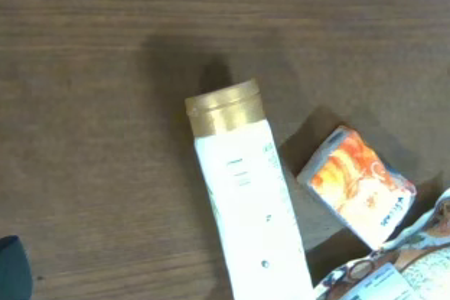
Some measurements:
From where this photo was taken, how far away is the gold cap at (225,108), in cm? 29
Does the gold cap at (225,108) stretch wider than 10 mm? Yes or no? Yes
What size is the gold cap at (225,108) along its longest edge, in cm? 4
